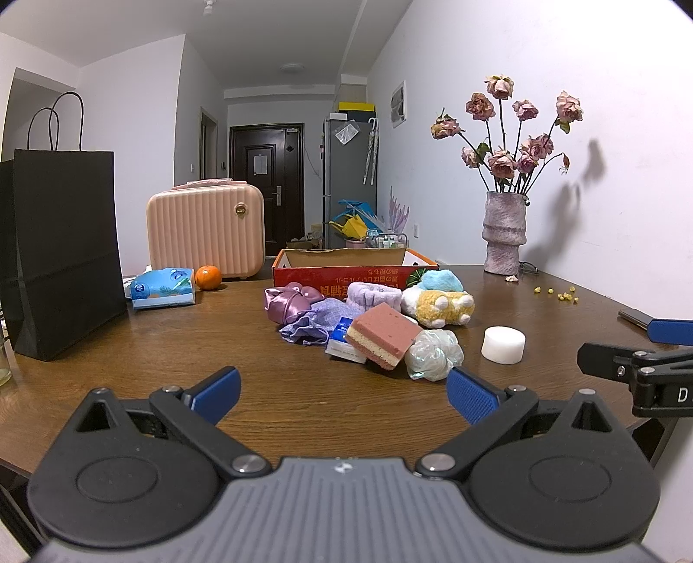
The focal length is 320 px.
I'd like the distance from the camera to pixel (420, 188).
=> Around 2129 mm
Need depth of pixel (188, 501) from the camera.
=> Around 44 mm
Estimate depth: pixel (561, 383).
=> Around 329 mm
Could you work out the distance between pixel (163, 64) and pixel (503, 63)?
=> Around 3001 mm
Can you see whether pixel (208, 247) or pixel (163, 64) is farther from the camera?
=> Pixel (163, 64)
